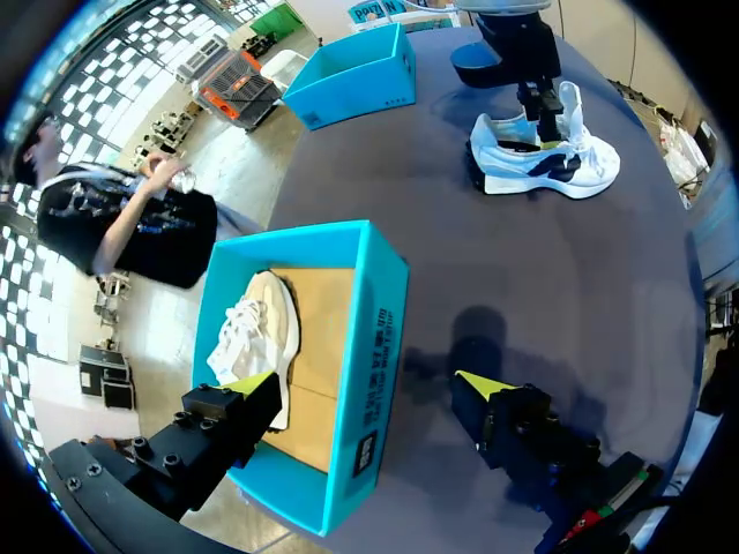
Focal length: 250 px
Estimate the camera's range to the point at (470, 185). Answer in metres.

0.352

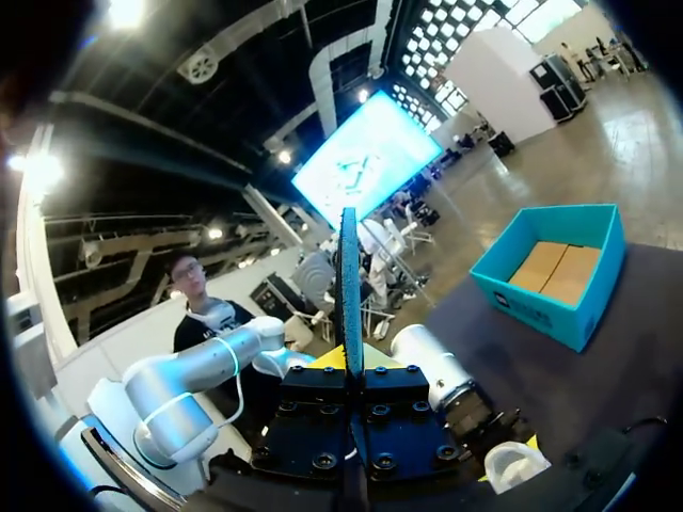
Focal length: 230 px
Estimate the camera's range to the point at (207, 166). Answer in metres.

4.083

